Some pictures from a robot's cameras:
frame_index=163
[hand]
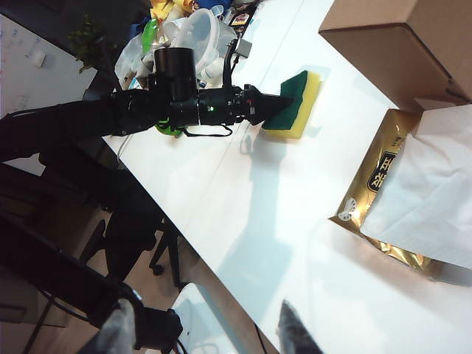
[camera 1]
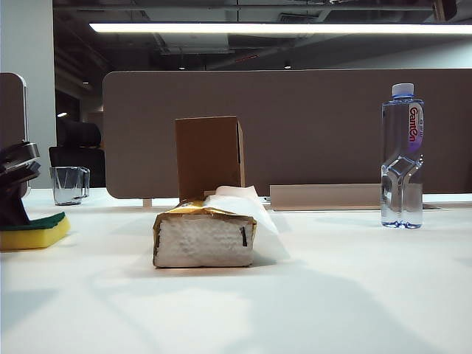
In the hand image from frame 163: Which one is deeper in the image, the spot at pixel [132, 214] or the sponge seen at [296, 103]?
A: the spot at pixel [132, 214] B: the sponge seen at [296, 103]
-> A
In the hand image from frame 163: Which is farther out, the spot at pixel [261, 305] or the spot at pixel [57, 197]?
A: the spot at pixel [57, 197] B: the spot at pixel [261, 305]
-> A
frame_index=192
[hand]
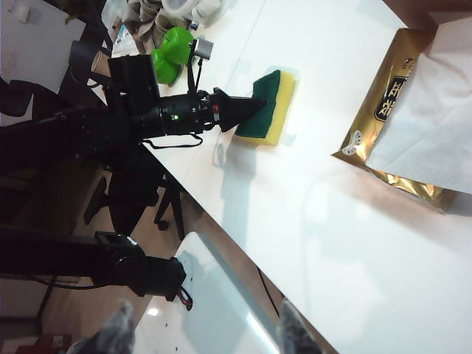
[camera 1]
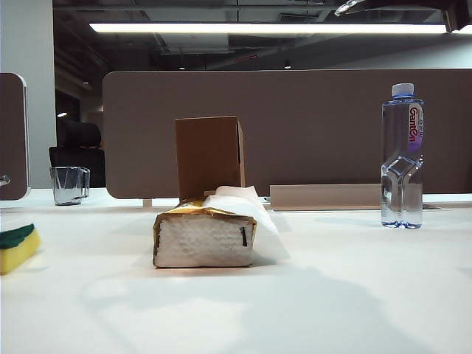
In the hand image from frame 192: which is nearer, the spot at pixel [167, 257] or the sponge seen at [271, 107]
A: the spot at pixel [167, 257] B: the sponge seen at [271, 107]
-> B
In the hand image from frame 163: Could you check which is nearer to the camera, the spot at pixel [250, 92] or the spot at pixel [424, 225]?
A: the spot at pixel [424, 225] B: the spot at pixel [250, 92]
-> A
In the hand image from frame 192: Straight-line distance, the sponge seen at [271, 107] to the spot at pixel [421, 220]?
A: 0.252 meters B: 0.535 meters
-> A
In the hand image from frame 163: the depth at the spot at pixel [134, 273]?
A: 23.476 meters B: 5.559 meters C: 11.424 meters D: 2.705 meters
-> D
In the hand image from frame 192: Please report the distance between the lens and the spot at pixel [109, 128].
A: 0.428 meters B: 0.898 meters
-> A
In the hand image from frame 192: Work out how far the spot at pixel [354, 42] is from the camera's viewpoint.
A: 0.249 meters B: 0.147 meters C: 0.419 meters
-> C
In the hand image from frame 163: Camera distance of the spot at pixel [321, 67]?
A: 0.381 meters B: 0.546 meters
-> B
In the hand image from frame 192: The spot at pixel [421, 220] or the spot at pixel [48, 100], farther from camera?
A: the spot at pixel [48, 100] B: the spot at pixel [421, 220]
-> A
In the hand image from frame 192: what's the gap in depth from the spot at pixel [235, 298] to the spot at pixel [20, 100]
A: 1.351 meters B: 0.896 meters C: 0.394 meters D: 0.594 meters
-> B
